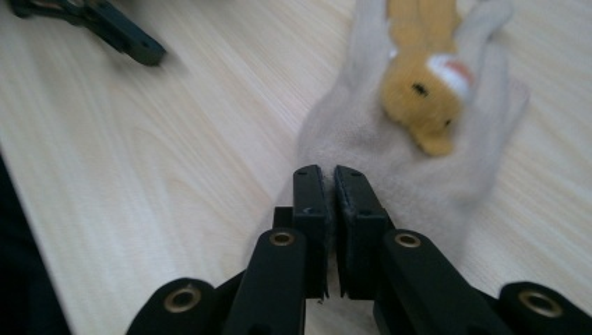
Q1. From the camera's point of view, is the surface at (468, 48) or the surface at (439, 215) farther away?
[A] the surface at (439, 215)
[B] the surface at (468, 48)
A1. [B] the surface at (468, 48)

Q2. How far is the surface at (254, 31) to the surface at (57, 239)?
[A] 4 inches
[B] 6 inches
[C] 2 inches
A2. [B] 6 inches

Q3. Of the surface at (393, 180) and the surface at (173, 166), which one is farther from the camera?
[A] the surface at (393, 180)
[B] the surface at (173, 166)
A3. [B] the surface at (173, 166)

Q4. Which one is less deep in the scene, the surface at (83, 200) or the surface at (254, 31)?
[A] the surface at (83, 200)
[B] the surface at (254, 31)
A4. [A] the surface at (83, 200)

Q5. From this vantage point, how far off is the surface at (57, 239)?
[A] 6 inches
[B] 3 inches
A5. [A] 6 inches

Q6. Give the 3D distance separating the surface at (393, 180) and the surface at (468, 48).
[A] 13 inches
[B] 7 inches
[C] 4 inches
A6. [C] 4 inches

